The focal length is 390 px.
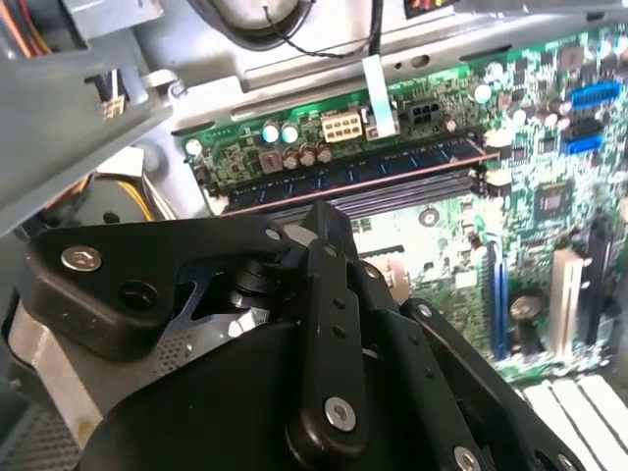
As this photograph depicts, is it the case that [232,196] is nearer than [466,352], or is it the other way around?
[466,352]

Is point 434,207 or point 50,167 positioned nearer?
point 50,167

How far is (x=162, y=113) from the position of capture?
0.184 meters

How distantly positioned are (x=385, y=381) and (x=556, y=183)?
0.194 meters

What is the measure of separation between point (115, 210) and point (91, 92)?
10.6 cm

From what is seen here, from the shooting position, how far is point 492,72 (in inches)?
7.40

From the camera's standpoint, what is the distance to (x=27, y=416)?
0.183 metres

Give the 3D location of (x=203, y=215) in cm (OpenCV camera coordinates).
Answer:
(-6.7, -1.2, 23.6)

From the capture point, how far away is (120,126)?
153mm

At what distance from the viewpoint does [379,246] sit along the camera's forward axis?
238mm

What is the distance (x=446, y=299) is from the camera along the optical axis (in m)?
0.260

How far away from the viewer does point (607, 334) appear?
0.900 ft

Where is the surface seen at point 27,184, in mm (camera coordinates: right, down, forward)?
(-75, -13, 101)

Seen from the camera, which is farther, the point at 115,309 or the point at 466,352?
the point at 466,352

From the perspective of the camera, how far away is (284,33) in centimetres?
18.6

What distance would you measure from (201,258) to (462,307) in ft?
0.728

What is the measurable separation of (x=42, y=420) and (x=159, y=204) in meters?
0.121
